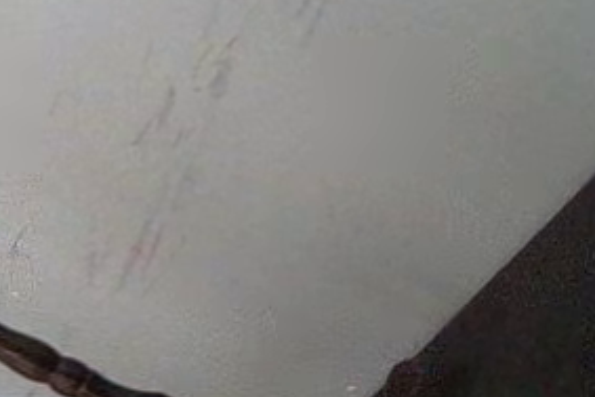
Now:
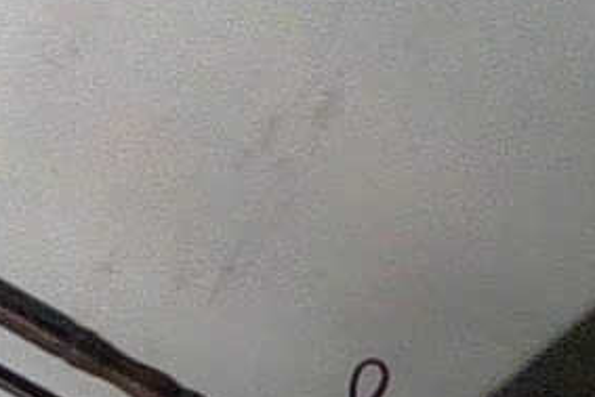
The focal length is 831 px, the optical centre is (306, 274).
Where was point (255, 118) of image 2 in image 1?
[148, 92]
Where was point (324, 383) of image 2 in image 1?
[234, 358]
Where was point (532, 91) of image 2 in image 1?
[419, 57]
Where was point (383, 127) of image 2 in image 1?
[276, 97]
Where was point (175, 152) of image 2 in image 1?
[71, 129]
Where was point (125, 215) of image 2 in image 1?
[24, 196]
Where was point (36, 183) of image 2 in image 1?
out of view
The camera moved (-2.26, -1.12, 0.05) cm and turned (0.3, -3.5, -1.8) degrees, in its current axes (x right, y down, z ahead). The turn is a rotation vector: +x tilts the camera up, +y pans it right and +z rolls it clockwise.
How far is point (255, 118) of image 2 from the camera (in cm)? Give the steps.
Same point in image 1: (148, 92)
Lens distortion: small
Without the rotation = (148, 92) rotated by (-0.3, 3.5, 1.8) degrees = (206, 94)
Parallax in x = 206 - 255 = -49 px
Pixels from centre = 206 - 306 = -100 px
Depth = (focal length * move right - pixels from centre * move ahead) / parallax = (831 * (-2.26) - (-100) * 0.05) / (-49) = (-1878.06 - (-5)) / (-49) = -1873.06 / (-49) = 38.2 cm
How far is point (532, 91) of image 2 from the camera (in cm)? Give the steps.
Same point in image 1: (419, 57)
Lens distortion: small
Without the rotation = (419, 57) rotated by (-0.3, 3.5, 1.8) degrees = (478, 64)
Parallax in x = 478 - 532 = -54 px
Pixels from centre = 478 - 306 = 172 px
Depth = (focal length * move right - pixels from centre * move ahead) / parallax = (831 * (-2.26) - 172 * 0.05) / (-54) = (-1878.06 - 8.6) / (-54) = -1886.66 / (-54) = 34.9 cm
